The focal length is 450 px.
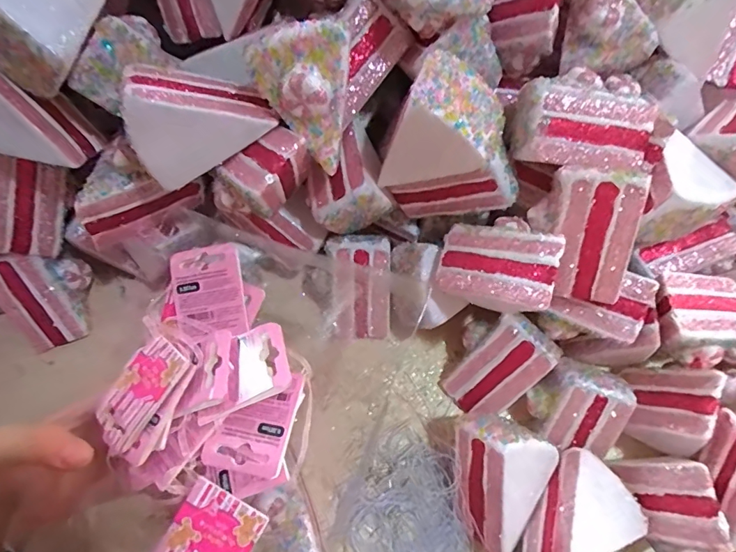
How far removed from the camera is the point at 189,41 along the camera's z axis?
0.34 meters

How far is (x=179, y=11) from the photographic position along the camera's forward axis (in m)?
0.32

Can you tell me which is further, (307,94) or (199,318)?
(199,318)

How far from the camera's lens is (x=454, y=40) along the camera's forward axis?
302 mm

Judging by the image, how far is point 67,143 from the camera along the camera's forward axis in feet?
0.99

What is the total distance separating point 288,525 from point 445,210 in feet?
0.81

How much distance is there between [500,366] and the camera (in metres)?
0.34

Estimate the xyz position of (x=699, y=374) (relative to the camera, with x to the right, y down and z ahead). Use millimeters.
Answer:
(228, 68, 309)

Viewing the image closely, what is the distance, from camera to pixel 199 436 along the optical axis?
25.2 cm

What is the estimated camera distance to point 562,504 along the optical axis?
0.29m

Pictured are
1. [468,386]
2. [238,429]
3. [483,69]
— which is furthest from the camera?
[468,386]

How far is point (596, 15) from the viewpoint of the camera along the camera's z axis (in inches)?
12.29

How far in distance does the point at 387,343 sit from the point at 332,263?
84 mm

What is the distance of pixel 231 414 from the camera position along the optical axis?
0.26 meters

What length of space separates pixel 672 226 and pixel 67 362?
1.641 feet

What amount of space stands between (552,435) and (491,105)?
0.787 feet

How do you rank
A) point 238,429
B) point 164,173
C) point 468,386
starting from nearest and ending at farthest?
point 238,429 → point 164,173 → point 468,386

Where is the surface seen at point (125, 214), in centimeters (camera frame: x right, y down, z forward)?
(-17.4, -4.4, 32.3)

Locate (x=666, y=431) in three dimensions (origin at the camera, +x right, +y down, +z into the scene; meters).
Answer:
(0.208, 0.108, 0.313)

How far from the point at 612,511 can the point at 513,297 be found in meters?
0.16

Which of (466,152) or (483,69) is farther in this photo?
(483,69)

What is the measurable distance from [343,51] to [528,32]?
0.484 feet

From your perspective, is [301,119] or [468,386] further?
[468,386]
